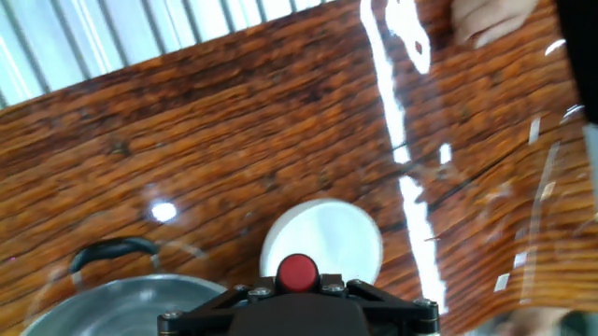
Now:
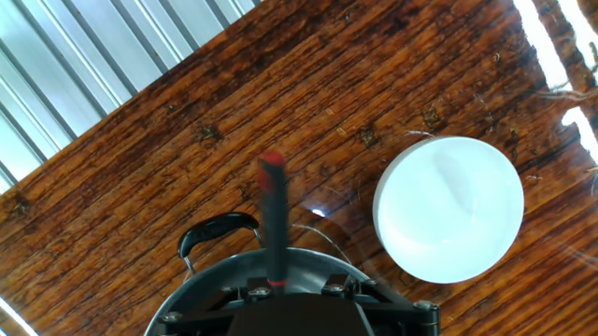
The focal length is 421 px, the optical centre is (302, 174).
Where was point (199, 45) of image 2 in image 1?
[131, 62]
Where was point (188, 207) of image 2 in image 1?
[77, 216]
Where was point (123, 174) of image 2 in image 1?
[13, 170]
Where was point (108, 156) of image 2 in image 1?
[0, 148]
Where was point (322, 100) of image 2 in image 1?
[237, 142]
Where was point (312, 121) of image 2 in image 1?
[223, 159]
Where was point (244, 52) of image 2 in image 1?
[174, 82]
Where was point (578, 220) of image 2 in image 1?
[408, 278]
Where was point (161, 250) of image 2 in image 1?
[36, 255]
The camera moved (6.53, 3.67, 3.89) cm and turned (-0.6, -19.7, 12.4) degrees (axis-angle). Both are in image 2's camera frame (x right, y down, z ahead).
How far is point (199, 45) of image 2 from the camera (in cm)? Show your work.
Match in image 1: (131, 62)
Lens distortion: small
With the camera's turn undone = (131, 62) rotated by (0.6, 19.7, -12.4) degrees = (265, 88)
Shift in x = 265 - 199 = 66 px
Pixels from centre = 265 - 302 = -37 px
Depth = (focal length * move right - pixels from centre * move ahead) / shift = (421 * 6.53 - (-37) * 3.89) / 66 = (2749.13 - (-143.93)) / 66 = 2893.06 / 66 = 43.8 cm
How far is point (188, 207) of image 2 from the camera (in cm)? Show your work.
Match in image 1: (77, 216)
Lens distortion: small
With the camera's turn undone = (77, 216) rotated by (0.6, 19.7, -12.4) degrees = (251, 235)
Shift in x = 251 - 188 = 63 px
Pixels from centre = 251 - 302 = -51 px
Depth = (focal length * move right - pixels from centre * move ahead) / shift = (421 * 6.53 - (-51) * 3.89) / 63 = (2749.13 - (-198.39)) / 63 = 2947.52 / 63 = 46.8 cm
